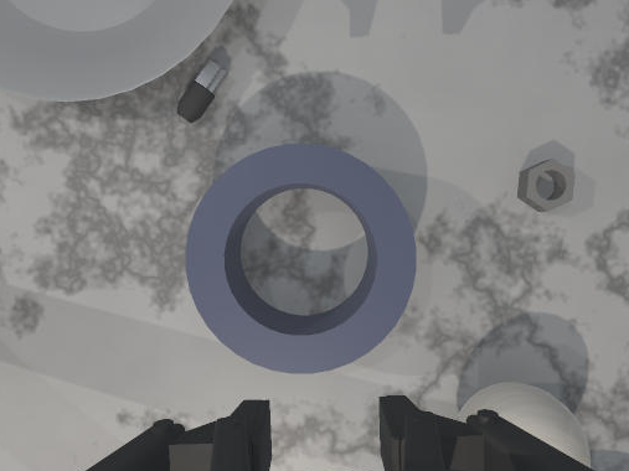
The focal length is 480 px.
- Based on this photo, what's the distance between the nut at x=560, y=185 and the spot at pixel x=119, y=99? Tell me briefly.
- My estimate is 261 mm.
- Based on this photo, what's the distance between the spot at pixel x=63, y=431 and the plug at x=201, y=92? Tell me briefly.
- My estimate is 221 mm.
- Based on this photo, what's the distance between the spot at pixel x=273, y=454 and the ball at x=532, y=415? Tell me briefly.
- My estimate is 151 mm.
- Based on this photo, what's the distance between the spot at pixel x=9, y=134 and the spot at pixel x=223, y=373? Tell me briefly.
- My estimate is 192 mm.
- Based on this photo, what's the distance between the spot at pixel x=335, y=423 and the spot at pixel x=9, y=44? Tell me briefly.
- My estimate is 290 mm.
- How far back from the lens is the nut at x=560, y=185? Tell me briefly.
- About 274 mm.
